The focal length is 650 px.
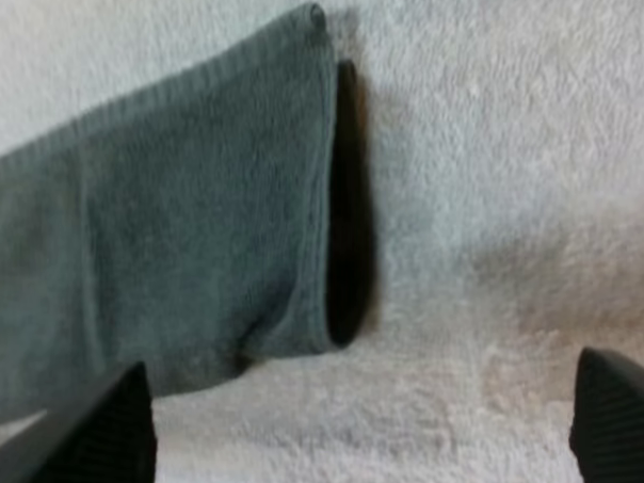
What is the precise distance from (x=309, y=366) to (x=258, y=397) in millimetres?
30

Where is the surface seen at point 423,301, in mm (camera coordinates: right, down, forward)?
(40, 23, 252)

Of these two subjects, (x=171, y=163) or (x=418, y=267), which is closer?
(x=418, y=267)

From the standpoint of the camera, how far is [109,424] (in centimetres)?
9.0

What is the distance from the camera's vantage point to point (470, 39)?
0.253 metres

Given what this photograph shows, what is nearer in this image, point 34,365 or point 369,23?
point 369,23

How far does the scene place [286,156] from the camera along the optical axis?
283 millimetres

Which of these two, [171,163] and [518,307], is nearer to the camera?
[518,307]

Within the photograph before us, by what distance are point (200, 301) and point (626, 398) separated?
9.07 inches

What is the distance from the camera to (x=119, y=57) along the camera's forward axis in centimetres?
34.7

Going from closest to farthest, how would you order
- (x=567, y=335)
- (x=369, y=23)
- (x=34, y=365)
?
1. (x=567, y=335)
2. (x=369, y=23)
3. (x=34, y=365)

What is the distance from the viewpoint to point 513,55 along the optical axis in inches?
9.62

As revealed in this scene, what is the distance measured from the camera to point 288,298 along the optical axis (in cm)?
27.3

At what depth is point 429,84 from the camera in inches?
10.22

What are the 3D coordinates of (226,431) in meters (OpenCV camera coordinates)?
(-0.043, 0.086, 0.294)

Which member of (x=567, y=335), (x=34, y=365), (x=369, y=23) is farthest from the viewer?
(x=34, y=365)

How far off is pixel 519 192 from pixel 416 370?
0.256 feet

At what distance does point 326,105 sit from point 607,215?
11.9cm

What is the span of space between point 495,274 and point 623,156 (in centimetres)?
5.9

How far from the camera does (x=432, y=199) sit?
0.254 m

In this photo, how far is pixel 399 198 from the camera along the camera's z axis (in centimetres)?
26.1

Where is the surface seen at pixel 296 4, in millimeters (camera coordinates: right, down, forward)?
(-11, -106, 295)

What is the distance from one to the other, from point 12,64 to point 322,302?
25.9cm
